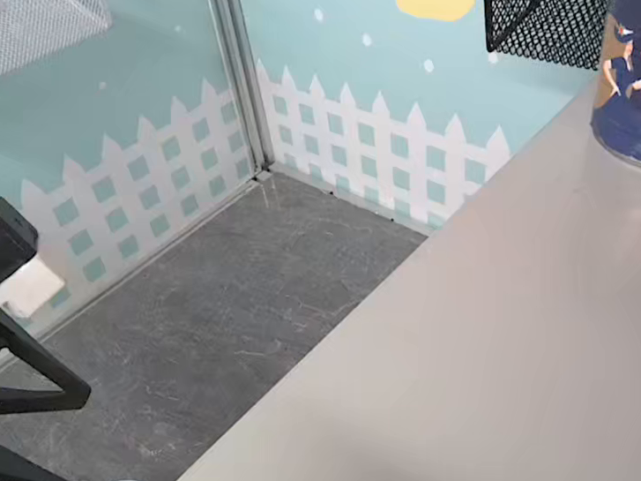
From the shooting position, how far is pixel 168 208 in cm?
96.7

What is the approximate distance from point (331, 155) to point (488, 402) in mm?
765

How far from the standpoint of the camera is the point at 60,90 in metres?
0.787

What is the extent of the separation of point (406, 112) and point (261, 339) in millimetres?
333

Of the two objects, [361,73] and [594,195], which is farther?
[361,73]

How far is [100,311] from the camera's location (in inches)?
31.65

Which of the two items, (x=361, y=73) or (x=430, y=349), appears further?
(x=361, y=73)

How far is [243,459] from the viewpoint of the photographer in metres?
0.194

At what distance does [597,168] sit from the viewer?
0.919 feet

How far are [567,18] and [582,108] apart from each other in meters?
0.104

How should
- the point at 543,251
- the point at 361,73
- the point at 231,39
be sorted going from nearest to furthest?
the point at 543,251 < the point at 361,73 < the point at 231,39

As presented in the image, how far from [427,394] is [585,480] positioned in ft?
0.180

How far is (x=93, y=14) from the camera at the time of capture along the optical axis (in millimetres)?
637

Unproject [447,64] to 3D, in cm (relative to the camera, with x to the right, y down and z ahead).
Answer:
(15.2, -19.3, 70.2)

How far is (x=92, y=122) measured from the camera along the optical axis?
829 mm

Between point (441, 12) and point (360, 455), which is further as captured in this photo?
point (441, 12)

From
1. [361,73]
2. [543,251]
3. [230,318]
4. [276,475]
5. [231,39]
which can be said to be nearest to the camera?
[276,475]

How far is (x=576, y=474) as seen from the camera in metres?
0.171

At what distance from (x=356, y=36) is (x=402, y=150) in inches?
6.03

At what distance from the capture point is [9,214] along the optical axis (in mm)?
294

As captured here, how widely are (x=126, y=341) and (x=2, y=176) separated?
0.817ft

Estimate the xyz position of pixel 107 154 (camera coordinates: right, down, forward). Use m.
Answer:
(-0.299, -0.113, 0.860)

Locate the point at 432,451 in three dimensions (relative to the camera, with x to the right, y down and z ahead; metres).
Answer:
(0.036, 0.063, 0.185)
